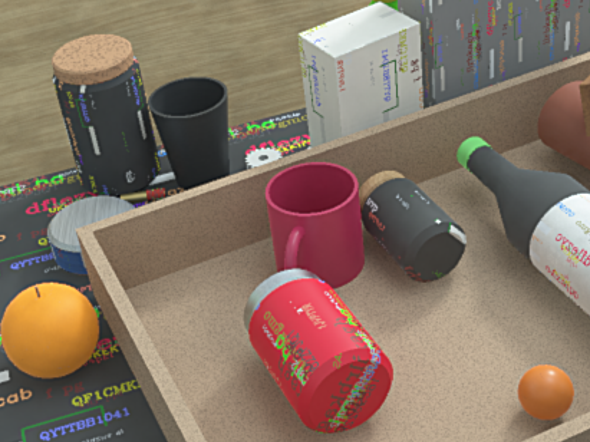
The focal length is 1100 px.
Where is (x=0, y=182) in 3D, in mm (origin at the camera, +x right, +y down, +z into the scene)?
(-390, -50, 1456)

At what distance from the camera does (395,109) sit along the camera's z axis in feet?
3.41

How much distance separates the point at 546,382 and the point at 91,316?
0.36m

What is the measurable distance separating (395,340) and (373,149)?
0.681ft

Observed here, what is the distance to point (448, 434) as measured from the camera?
0.81 metres

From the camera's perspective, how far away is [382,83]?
1.01m

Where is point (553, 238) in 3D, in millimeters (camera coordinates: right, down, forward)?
(205, 14, 879)

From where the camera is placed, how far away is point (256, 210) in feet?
3.27

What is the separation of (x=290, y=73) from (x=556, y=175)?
2.099 feet

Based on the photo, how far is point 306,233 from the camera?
0.91 m

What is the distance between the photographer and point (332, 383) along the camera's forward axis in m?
0.78

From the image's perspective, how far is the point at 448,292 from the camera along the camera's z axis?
0.93 m

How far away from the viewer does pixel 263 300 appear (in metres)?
0.84

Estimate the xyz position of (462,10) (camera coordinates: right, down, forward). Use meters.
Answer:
(0.154, -0.193, 1.021)

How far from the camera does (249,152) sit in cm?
114.8
